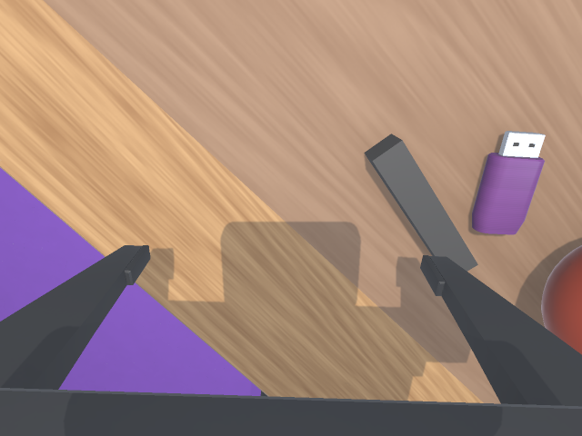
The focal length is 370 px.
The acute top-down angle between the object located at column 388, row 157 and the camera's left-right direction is 54°.
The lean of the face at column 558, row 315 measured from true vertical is 3°.
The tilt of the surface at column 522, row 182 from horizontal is 0°.
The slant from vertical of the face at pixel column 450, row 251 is 90°.
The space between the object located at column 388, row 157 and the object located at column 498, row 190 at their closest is 0.7cm.
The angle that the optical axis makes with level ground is 67°.
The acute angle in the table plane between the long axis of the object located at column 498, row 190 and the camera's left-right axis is 86°.
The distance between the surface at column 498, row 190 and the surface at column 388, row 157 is 4.7cm.
